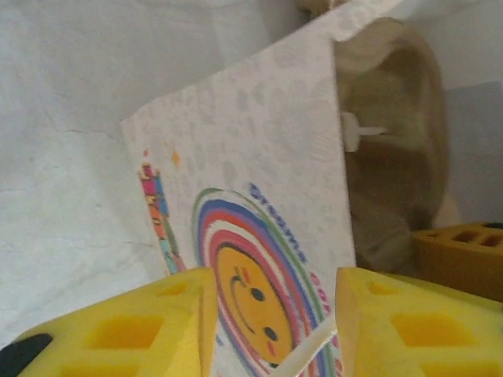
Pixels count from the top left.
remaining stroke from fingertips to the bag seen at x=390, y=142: 119mm
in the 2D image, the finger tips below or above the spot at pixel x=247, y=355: Above
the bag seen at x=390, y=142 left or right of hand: Right
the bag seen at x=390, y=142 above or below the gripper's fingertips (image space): Above
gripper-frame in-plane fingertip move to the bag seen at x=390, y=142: Right 59mm, down 25mm
